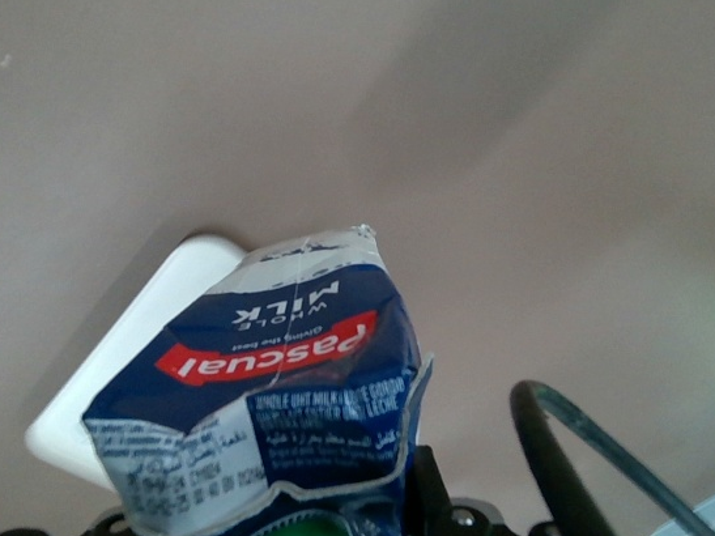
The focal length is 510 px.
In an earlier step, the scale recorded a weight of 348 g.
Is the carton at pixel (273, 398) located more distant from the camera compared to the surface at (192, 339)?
Nope.

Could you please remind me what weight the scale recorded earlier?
The scale recorded a weight of 348 g.

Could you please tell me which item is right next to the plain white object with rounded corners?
The milk carton

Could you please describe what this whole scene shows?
A blue and white Pascual whole milk carton appears upside down in the lower part of the view, with a smooth white object with rounded corners behind it. Some dark parts and a bent dark tube or bar are visible along the bottom and right. The background is a plain greyish surface with soft shadows.

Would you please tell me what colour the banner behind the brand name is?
The banner behind the brand name is red.

